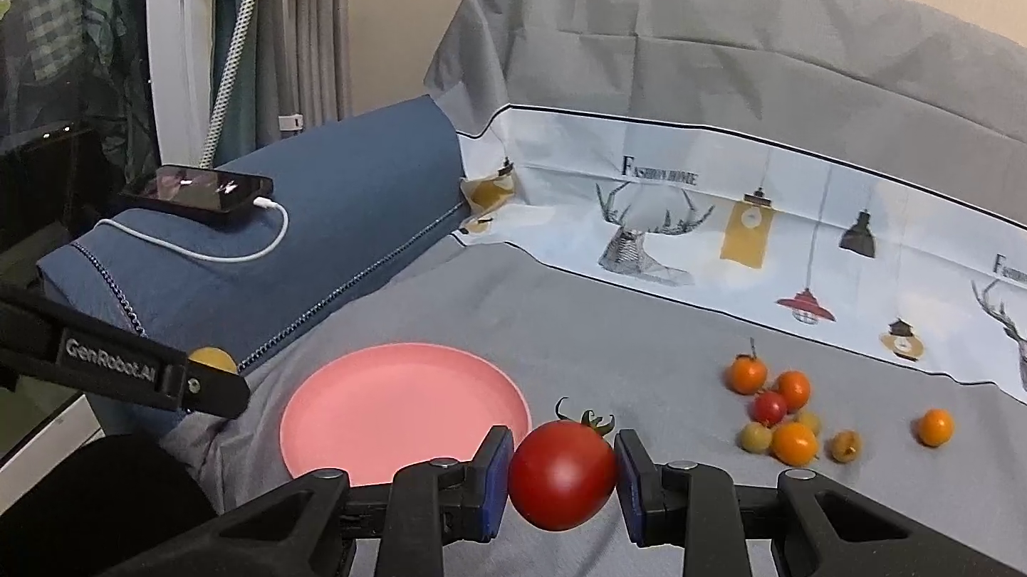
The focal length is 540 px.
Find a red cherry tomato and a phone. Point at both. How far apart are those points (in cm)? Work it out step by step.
Red cherry tomato: pixel (563, 469), depth ≈ 12.4 cm
Phone: pixel (211, 197), depth ≈ 38.7 cm
Offset in the image plane ≈ 34.3 cm
Depth offset = 38.7 - 12.4 = 26.3 cm
Straight-line distance = √(offset in the image plane² + depth offset²) = √(34.3² + 26.3²) = 43.2 cm
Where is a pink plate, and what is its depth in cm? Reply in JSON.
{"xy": [382, 409], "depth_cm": 42.9}
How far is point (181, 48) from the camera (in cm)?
83.1
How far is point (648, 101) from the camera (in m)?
0.71
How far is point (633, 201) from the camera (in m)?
0.76
